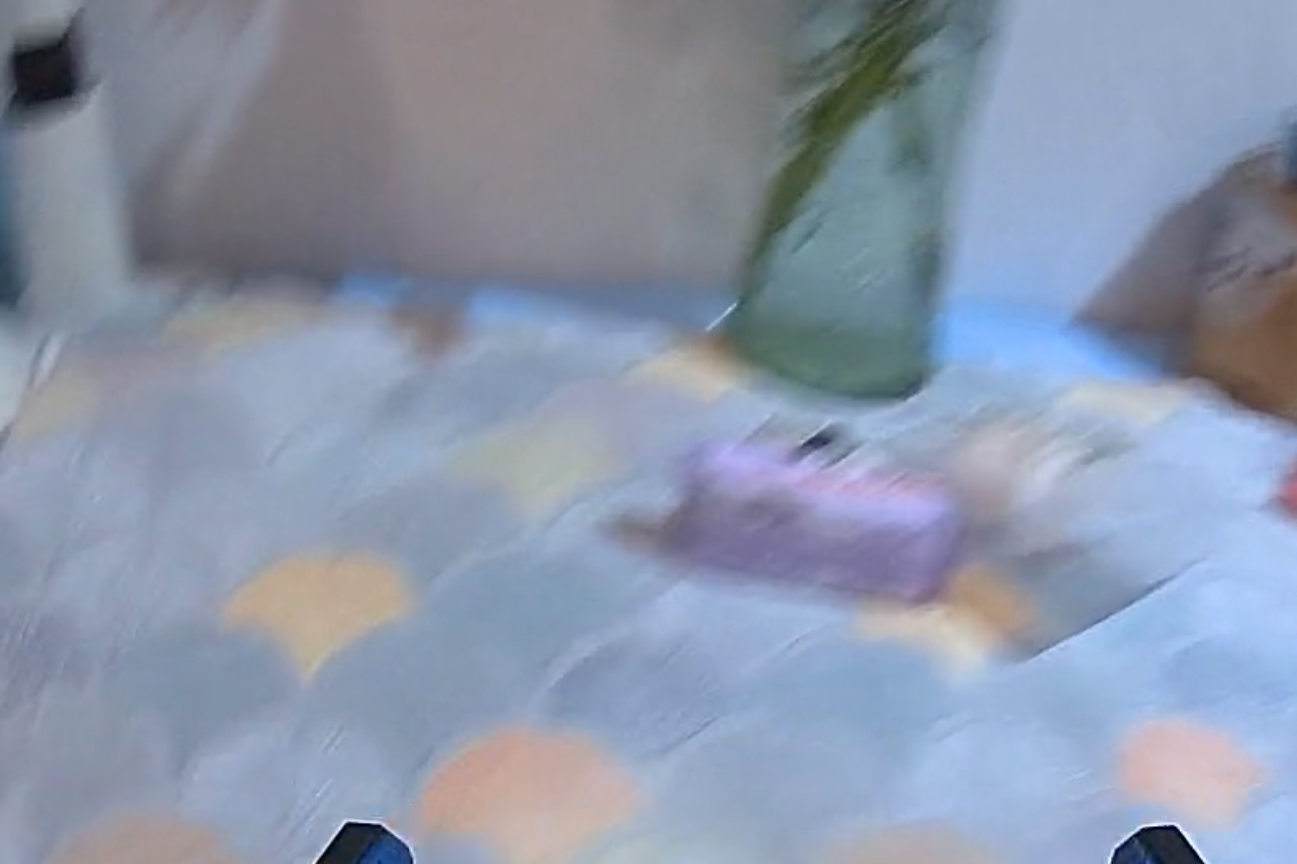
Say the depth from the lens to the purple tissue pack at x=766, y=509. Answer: 28.9 cm
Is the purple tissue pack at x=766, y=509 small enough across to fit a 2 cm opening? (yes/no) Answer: no
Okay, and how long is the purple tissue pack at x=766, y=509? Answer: 8.4 cm
